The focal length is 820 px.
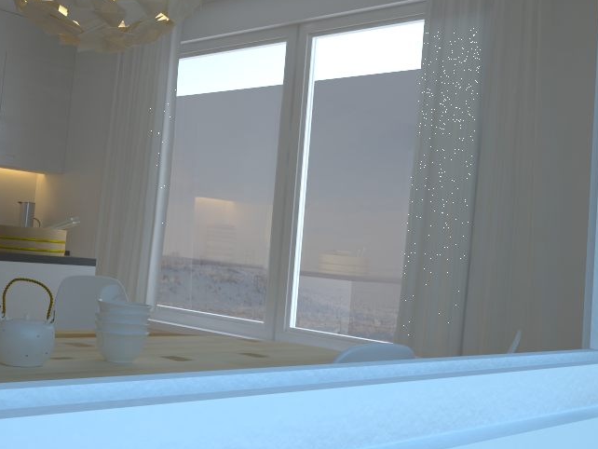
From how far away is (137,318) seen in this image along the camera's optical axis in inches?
86.2

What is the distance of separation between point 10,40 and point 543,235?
422 centimetres

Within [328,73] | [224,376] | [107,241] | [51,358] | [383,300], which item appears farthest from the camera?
[107,241]

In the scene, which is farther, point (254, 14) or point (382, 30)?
point (254, 14)

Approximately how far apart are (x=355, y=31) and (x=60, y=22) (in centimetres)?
279

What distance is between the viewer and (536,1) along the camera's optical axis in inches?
153

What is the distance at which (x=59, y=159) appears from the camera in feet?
21.0

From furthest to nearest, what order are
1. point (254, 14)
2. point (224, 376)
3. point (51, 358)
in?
point (254, 14), point (51, 358), point (224, 376)

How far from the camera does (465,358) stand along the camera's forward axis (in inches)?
20.8

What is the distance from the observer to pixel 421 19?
14.6 ft

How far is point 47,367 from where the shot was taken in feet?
6.57

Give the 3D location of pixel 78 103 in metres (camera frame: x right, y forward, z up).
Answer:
(-1.74, 6.37, 0.95)

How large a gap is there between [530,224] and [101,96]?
361 centimetres

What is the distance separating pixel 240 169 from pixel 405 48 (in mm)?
1356

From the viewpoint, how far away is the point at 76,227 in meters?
6.24

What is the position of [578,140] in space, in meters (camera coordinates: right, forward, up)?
(1.24, 3.75, 0.38)

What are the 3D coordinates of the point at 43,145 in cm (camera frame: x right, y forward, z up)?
(-199, 628, 61)

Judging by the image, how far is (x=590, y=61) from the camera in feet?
12.3

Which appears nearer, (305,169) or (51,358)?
(51,358)

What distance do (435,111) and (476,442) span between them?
3.83 meters

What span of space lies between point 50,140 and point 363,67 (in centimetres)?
285

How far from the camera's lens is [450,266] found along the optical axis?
397 centimetres

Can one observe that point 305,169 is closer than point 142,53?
Yes
